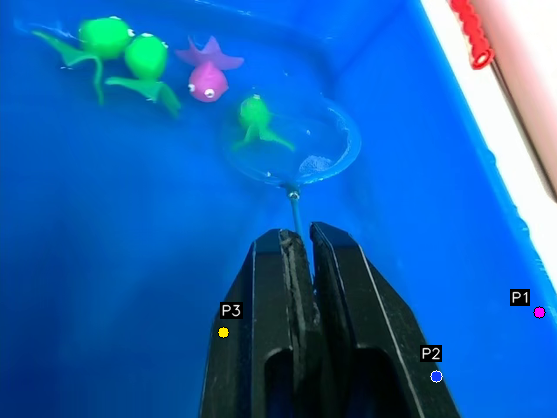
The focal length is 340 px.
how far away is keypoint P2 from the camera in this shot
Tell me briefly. The camera is 5.6 cm from keypoint P2.
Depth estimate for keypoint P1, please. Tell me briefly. About 12.5 cm.
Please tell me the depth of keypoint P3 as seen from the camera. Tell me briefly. 6.1 cm.
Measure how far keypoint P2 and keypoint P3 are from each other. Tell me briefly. Looks like 3.7 cm.
